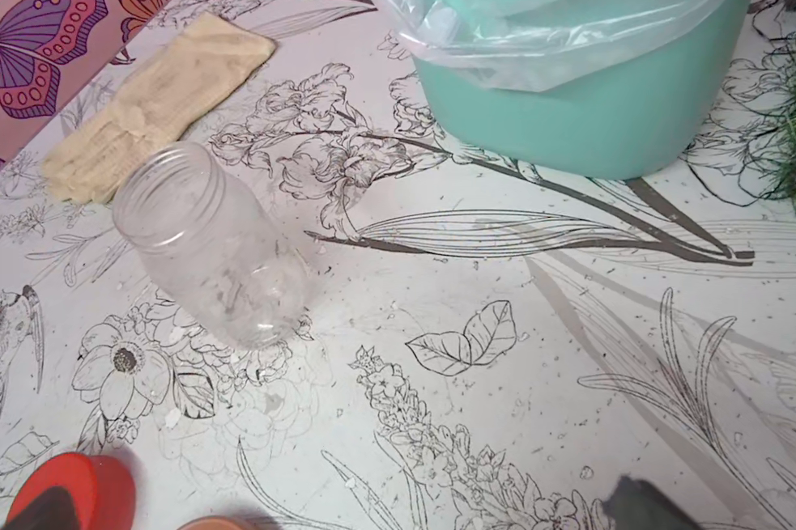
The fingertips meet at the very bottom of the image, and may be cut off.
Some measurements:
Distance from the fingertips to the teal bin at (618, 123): 27.4 centimeters.
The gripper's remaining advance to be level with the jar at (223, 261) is 19.1 centimeters.
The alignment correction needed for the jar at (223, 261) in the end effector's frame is 6.7 centimeters left and 7.0 centimeters down.
